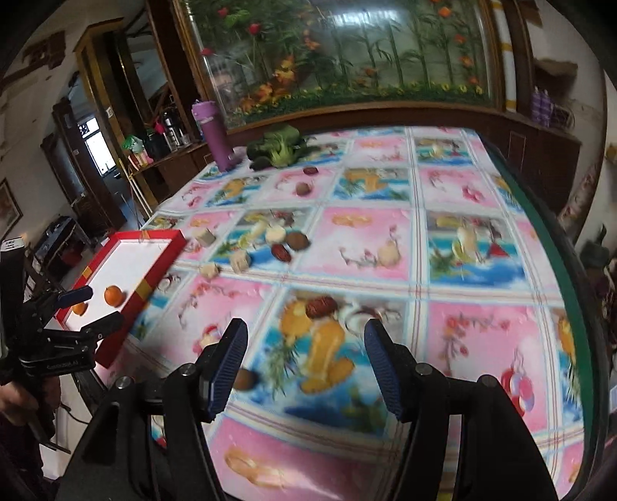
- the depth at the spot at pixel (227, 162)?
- 592 millimeters
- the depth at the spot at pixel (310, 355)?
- 187 millimeters
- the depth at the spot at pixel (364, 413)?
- 141 millimeters
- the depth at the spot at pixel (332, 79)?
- 1040 millimeters
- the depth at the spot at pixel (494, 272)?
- 190 millimeters
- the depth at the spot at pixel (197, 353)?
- 210 millimeters
